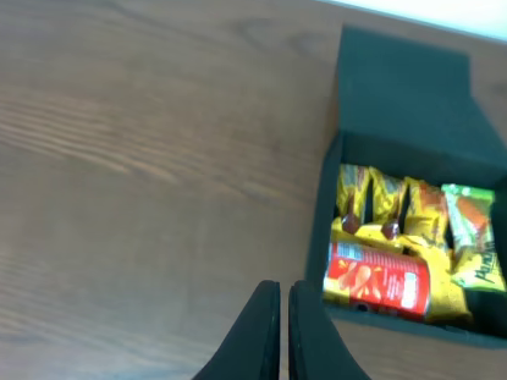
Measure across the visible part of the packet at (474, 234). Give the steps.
Actual span ≈ 11.5 cm
Edge pixels: (469, 187), (480, 290)
Span in the image = √((480 - 469)² + (290 - 187)²) = 104 px
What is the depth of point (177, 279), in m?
0.407
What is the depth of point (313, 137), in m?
0.504
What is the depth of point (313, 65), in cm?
55.7
